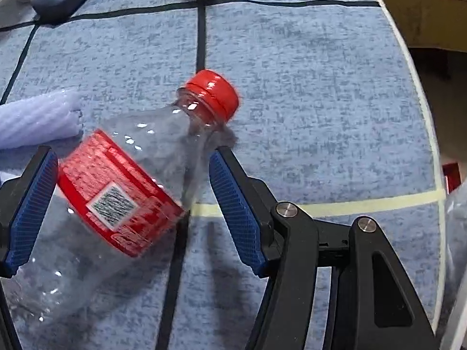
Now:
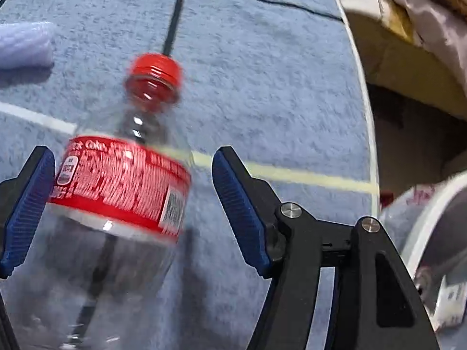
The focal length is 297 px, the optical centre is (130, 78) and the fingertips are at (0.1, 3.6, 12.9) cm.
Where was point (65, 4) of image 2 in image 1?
[83, 58]
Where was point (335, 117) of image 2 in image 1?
[391, 125]
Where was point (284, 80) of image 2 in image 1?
[330, 96]
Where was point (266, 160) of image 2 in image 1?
[323, 196]
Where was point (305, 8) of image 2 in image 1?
[337, 1]
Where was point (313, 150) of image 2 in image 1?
[372, 172]
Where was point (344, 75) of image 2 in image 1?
[393, 69]
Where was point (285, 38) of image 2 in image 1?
[323, 44]
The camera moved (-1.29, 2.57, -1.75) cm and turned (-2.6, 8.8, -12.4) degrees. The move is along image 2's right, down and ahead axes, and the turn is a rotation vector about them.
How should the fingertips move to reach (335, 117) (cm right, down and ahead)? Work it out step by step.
Same point in image 1: (391, 125)
Lens distortion: too large to triangulate
Depth by eye ~ 16.3 cm
Right of the camera ~ 13.8 cm
Down from the camera ~ 2.6 cm
From the fingertips = (right, down, depth) - fingertips = (13.8, 2.6, 16.3) - (0.1, 3.6, 12.9) = (13.7, -1.0, 3.4) cm
Between the fingers? no
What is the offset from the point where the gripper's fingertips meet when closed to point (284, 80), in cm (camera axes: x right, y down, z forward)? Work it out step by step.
Same point in image 1: (330, 96)
Lens distortion: too large to triangulate
Depth by eye ~ 18.4 cm
Right of the camera ~ 10.6 cm
Down from the camera ~ 0.1 cm
From the fingertips = (right, down, depth) - fingertips = (10.6, 0.1, 18.4) - (0.1, 3.6, 12.9) = (10.5, -3.5, 5.5) cm
Between the fingers? no
